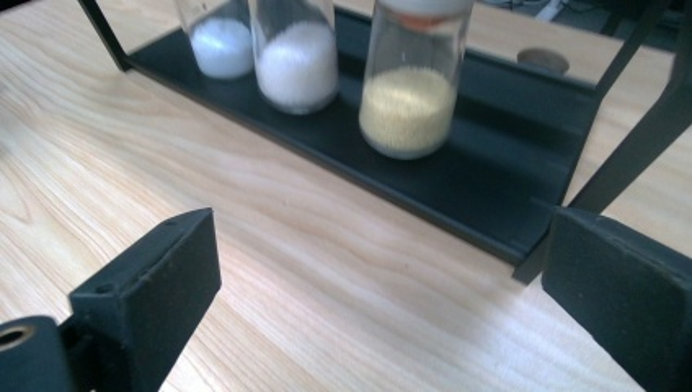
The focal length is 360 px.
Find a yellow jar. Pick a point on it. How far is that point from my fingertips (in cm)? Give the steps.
Where the fingertips would meet: pixel (373, 217), depth ≈ 11.2 cm
Yellow jar: pixel (408, 105), depth ≈ 21.6 cm
Forward = object depth − fingertip depth = 21.6 − 11.2 = 10.4 cm
Right of the fingertips ≈ 3.0 cm
Down from the fingertips ≈ -6.2 cm
Straight-line distance = √(forward² + right² + down²) = √(10.4² + 3.0² + (-6.2)²) = 12.5 cm
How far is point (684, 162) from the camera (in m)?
0.267
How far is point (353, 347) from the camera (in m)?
0.183
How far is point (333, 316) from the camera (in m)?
0.193
